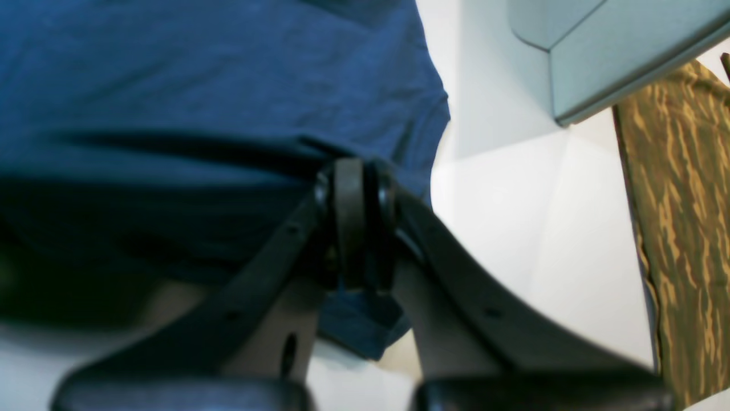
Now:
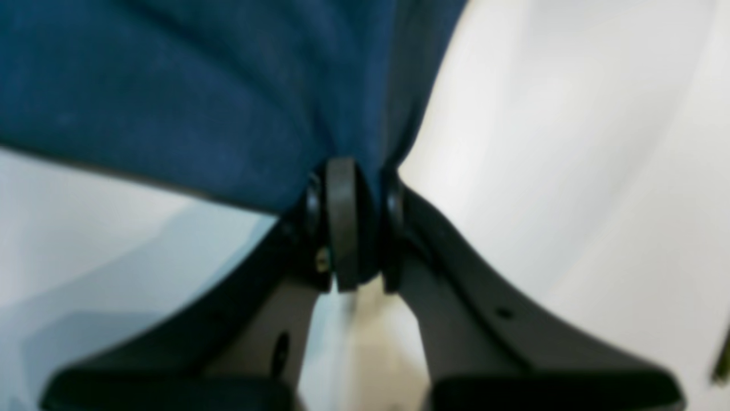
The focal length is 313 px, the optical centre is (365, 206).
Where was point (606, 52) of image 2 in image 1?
[506, 226]
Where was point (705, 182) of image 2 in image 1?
[589, 281]
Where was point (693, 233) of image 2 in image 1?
[596, 313]
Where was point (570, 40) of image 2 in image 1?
[486, 225]
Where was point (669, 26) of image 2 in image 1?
[533, 207]
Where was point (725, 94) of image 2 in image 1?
[578, 231]
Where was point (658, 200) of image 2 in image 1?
[566, 297]
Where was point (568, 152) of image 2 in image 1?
[504, 279]
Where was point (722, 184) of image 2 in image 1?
[601, 280]
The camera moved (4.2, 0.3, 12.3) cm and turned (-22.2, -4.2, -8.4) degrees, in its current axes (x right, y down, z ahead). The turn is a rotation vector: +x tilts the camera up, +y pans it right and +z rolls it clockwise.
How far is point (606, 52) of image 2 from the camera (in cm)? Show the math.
Match in image 1: (506, 226)
Lens distortion: small
Corrected for the turn = (506, 226) rotated by (22.2, 4.2, 8.4) degrees = (546, 124)
Shift in y = 124 - 52 = 72 px
Pixels from centre = 124 - 206 = -82 px
Depth = (focal length * move down - pixels from centre * move ahead) / shift = (313 * 0.3 - (-82) * 12.3) / 72 = (93.9 - (-1008.6)) / 72 = 1102.5 / 72 = 15.3 cm
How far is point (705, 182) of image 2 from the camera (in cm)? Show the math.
Match in image 1: (589, 281)
Lens distortion: small
Corrected for the turn = (589, 281) rotated by (22.2, 4.2, 8.4) degrees = (611, 193)
Shift in x = 611 - 705 = -94 px
Pixels from centre = 611 - 365 = 246 px
Depth = (focal length * move right - pixels from centre * move ahead) / shift = (313 * 4.2 - 246 * 12.3) / (-94) = (1314.6 - 3025.8) / (-94) = -1711.2 / (-94) = 18.2 cm
